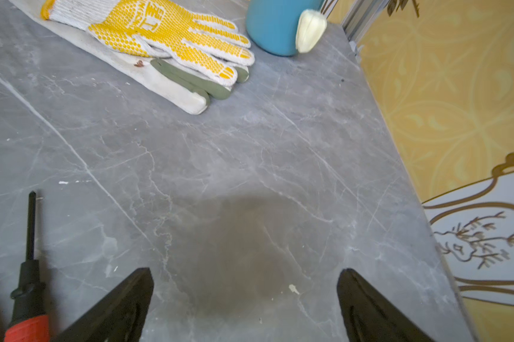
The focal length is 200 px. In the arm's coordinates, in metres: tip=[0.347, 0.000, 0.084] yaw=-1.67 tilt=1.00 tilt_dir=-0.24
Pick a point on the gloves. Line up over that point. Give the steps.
Gloves: at (150, 33)
Spot straight below the gripper: (220, 282)
Error right in the picture ≈ -0.101 m
Error up in the picture ≈ 0.242 m
Picture right, in the arm's axes = (cos(yaw), sin(yaw)) = (cos(-1.67), sin(-1.67)) = (-0.099, -0.995)
Picture up, in the arm's axes = (-sin(yaw), cos(yaw)) = (0.995, -0.099)
Move = error right × picture right + error up × picture up = -0.101 × (-0.099, -0.995) + 0.242 × (0.995, -0.099) = (0.251, 0.077) m
Target = tip + move = (0.347, 0.000) + (0.251, 0.077) = (0.598, 0.077) m
Distance to move = √(0.251² + 0.077²) = 0.263 m
Lined up before moving (within 0.02 m)? 0.263 ≥ 0.02, so no
